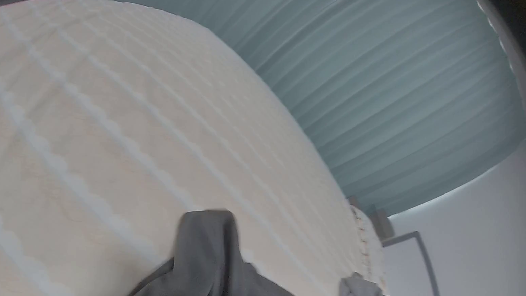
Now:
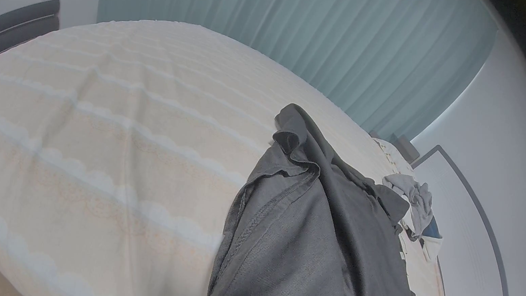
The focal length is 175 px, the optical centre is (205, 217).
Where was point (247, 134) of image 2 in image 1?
[60, 282]
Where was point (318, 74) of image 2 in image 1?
[319, 122]
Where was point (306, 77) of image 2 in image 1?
[304, 121]
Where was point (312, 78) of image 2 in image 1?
[310, 124]
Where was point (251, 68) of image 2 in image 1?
[221, 98]
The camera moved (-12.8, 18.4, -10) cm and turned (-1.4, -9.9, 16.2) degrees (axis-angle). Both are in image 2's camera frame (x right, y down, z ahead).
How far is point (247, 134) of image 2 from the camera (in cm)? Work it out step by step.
In image 1: (60, 282)
Lens distortion: too large to triangulate
Depth ≈ 22.1 cm
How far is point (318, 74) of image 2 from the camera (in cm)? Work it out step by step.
In image 1: (319, 122)
Lens distortion: too large to triangulate
Depth ≈ 98.9 cm
